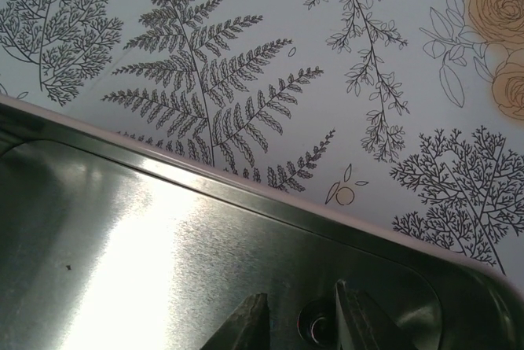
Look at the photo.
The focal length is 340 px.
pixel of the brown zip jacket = Not in this picture
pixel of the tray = (x=126, y=236)
